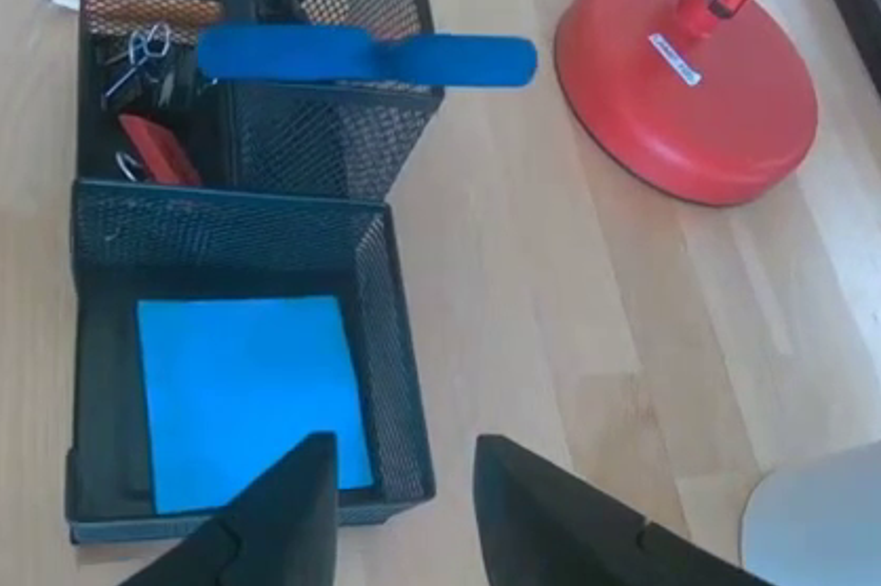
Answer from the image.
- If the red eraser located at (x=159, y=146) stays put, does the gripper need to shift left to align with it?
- Yes.
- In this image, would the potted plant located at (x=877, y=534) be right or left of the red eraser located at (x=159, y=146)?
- Right.
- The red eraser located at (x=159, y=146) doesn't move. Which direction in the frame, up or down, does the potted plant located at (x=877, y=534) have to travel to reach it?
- Up.
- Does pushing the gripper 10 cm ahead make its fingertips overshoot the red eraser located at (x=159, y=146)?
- No.
